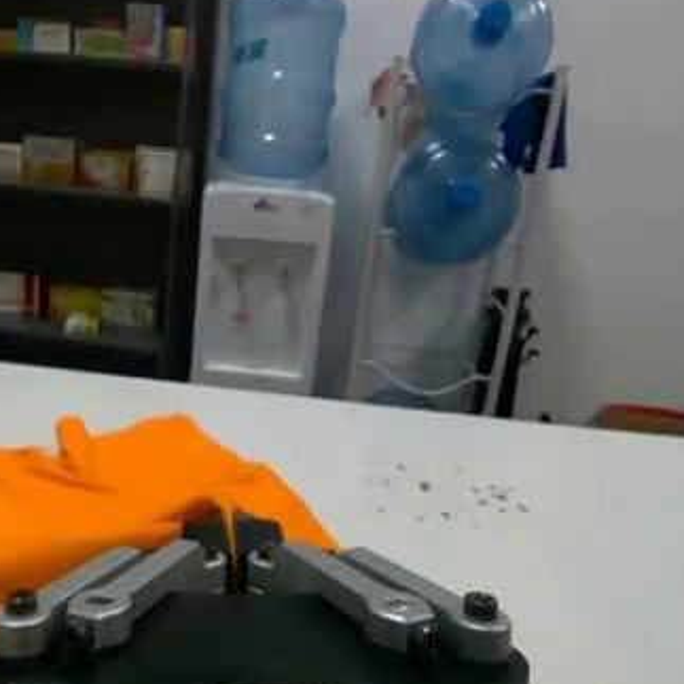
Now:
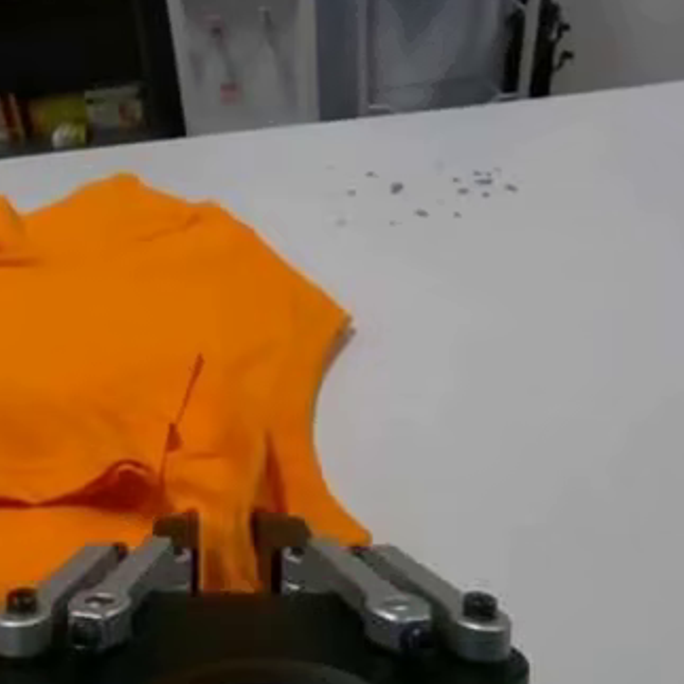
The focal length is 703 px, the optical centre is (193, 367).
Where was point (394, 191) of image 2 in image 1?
[423, 489]
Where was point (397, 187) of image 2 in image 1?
[425, 485]
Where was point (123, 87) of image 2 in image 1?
[140, 293]
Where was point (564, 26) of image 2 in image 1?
[533, 329]
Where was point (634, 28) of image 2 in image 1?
[590, 342]
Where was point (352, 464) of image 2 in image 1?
out of view
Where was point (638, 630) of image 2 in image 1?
out of view
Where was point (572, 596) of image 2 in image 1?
out of view
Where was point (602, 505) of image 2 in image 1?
out of view
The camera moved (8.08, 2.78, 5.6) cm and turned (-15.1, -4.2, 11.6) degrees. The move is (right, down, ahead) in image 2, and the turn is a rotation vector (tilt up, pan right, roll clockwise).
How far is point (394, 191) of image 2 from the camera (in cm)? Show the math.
Match in image 1: (423, 489)
Lens distortion: small
Without the rotation = (423, 489) rotated by (15.1, 4.2, -11.6) degrees = (483, 249)
Shift in x = 483 - 394 = 89 px
Pixels from centre = 483 - 193 = 290 px
Depth = (focal length * move right - pixels from centre * move ahead) / shift = (703 * 8.08 - 290 * 5.6) / 89 = (5680.24 - 1624) / 89 = 4056.24 / 89 = 45.6 cm
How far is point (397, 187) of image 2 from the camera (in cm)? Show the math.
Match in image 1: (425, 485)
Lens distortion: small
Without the rotation = (425, 485) rotated by (15.1, 4.2, -11.6) degrees = (484, 244)
Shift in x = 484 - 397 = 87 px
Pixels from centre = 484 - 193 = 291 px
Depth = (focal length * move right - pixels from centre * move ahead) / shift = (703 * 8.08 - 291 * 5.6) / 87 = (5680.24 - 1629.6) / 87 = 4050.64 / 87 = 46.6 cm
